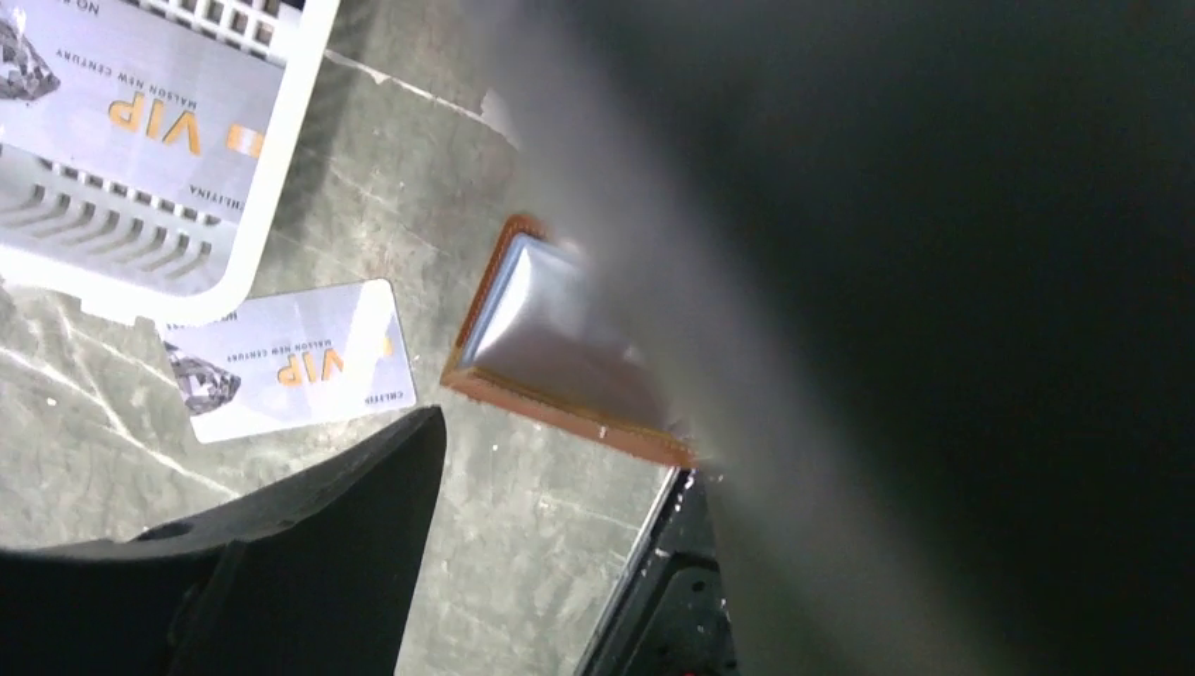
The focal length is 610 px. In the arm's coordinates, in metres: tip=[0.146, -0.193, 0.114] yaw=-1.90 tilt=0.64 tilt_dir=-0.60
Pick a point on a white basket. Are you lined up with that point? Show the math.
White basket: pixel (102, 242)
Where the gripper would land if lowered vertically: (532, 315)
Gap right in the image ≈ -0.149 m
Gap up in the image ≈ 0.033 m
Image right, in the arm's axes = (cos(yaw), sin(yaw)) = (cos(-1.90), sin(-1.90)) = (-0.323, -0.946)
Image up, in the arm's axes = (-sin(yaw), cos(yaw)) = (0.946, -0.323)
Move = gap right * image right + gap up * image up = -0.149 * (-0.323, -0.946) + 0.033 * (0.946, -0.323) = (0.079, 0.130) m
Target = tip + move = (0.146, -0.193) + (0.079, 0.130) = (0.225, -0.063) m
Distance to move = sqrt(0.079^2 + 0.130^2) = 0.152 m
Lined up (within 0.02 m)? 0.152 >= 0.02, so no
